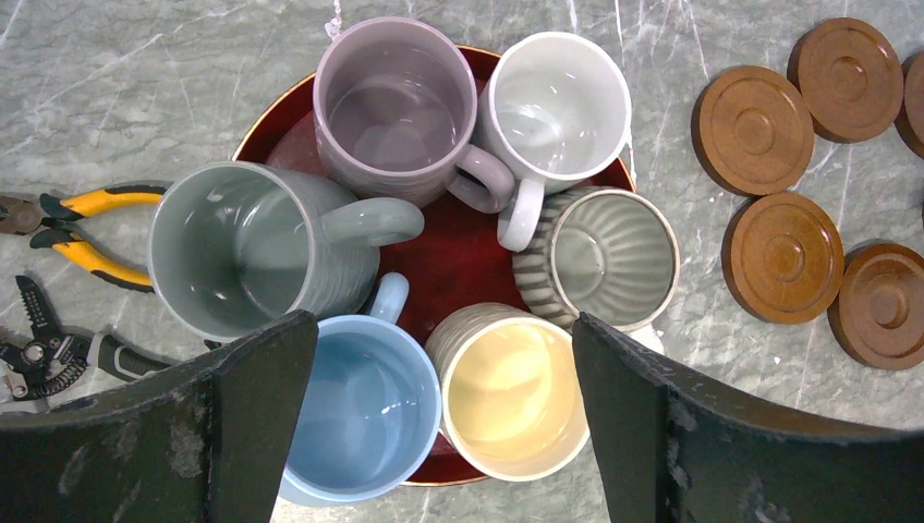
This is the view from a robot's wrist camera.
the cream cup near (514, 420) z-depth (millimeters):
302
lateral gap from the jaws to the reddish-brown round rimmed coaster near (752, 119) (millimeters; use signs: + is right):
250
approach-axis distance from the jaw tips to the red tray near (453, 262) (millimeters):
139
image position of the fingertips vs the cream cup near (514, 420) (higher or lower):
higher
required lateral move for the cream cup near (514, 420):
right
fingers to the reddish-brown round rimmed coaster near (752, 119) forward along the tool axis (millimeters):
266
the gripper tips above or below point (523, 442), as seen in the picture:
above
